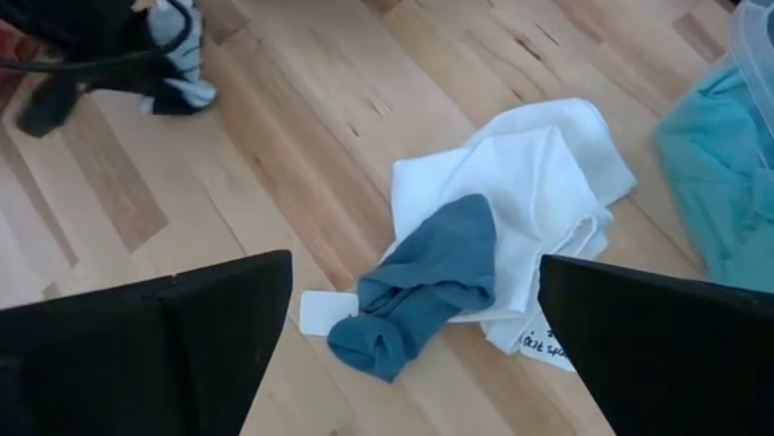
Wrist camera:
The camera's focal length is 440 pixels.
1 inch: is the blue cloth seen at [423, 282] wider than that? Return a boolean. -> True
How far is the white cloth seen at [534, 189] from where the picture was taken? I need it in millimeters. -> About 299 millimeters
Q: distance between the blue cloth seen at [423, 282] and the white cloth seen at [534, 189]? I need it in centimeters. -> About 10.1 centimeters
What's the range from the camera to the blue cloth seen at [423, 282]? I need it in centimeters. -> About 28.1 centimeters
